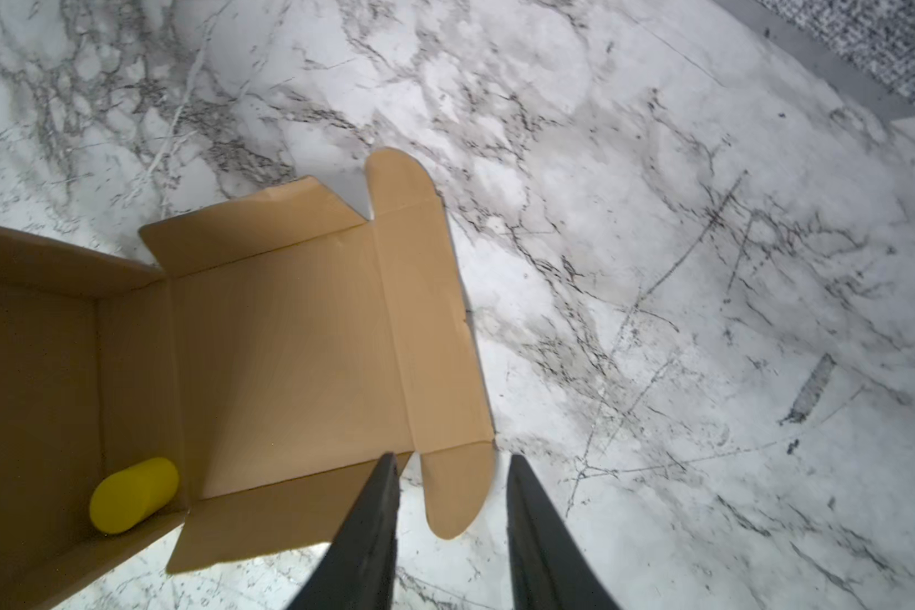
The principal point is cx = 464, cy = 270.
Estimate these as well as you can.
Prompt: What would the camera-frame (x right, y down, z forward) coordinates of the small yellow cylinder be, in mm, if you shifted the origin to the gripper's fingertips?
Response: (-191, 81, 129)

